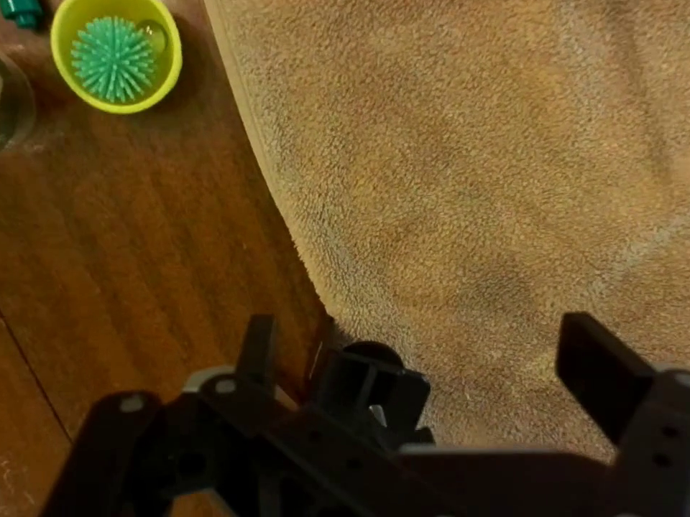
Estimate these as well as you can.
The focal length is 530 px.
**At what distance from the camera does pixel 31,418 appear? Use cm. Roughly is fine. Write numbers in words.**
thirty-two centimetres

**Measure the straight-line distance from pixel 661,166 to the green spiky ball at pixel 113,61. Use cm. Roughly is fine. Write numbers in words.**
twenty-nine centimetres

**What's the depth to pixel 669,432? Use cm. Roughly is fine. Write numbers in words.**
nine centimetres

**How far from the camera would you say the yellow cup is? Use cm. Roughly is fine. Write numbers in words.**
twenty-five centimetres

